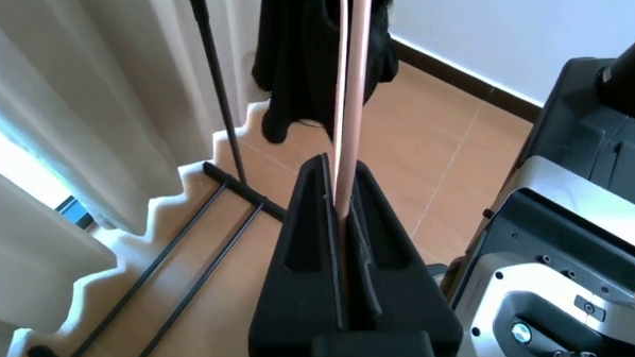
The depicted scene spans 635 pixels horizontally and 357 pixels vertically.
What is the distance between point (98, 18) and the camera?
736 millimetres

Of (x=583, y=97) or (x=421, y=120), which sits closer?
(x=583, y=97)

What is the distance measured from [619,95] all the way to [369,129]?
1072 millimetres

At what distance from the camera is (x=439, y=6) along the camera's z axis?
1.43 m

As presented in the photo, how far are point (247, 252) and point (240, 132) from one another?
1.642ft

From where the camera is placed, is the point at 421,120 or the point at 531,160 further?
the point at 421,120

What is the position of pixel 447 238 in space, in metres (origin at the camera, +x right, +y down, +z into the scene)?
(0.466, 0.216, 1.250)

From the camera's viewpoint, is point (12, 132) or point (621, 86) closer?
point (621, 86)

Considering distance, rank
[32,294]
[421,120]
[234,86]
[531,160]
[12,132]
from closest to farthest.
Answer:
[531,160] < [12,132] < [32,294] < [234,86] < [421,120]

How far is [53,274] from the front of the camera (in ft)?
3.19

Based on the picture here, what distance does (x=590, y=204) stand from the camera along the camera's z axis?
1.189ft

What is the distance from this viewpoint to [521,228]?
0.38 metres

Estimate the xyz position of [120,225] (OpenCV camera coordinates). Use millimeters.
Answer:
(-623, 150, 1072)

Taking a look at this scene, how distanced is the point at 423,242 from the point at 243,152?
758 mm

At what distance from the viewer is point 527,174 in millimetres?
386

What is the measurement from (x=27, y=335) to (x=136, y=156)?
2.051 feet

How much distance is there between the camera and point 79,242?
3.169ft

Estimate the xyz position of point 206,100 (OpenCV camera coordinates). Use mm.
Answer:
(-380, -267, 1178)

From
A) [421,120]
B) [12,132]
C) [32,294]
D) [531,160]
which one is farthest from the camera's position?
[421,120]

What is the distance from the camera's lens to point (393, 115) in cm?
152.6

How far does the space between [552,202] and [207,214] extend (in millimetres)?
1094

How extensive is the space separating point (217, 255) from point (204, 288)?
0.11 meters

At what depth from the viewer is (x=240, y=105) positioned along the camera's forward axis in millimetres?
1315
